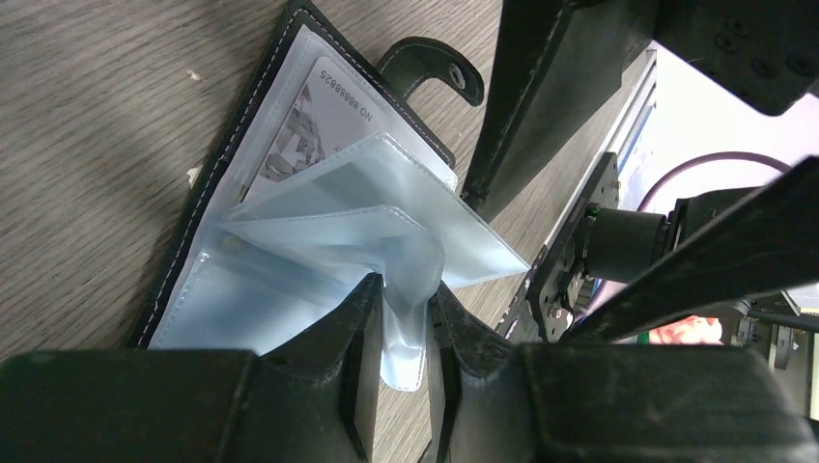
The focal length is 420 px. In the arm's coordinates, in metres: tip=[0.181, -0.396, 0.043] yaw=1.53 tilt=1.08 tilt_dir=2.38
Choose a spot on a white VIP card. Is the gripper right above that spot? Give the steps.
White VIP card: at (336, 116)
Going straight down, the gripper lands at: (349, 272)
Gap right in the image ≈ -0.017 m
Gap up in the image ≈ 0.057 m
Image right, in the arm's axes = (cos(yaw), sin(yaw)) = (cos(1.53), sin(1.53)) = (0.041, 0.999)
Image up, in the arm's axes = (-sin(yaw), cos(yaw)) = (-0.999, 0.041)
Move = gap right * image right + gap up * image up = -0.017 * (0.041, 0.999) + 0.057 * (-0.999, 0.041) = (-0.058, -0.015) m
Goal = tip + move = (0.181, -0.396) + (-0.058, -0.015) = (0.123, -0.411) m
Length of the move = sqrt((-0.058)^2 + (-0.015)^2) = 0.060 m
Lined up (within 0.02 m)? 0.060 >= 0.02, so no
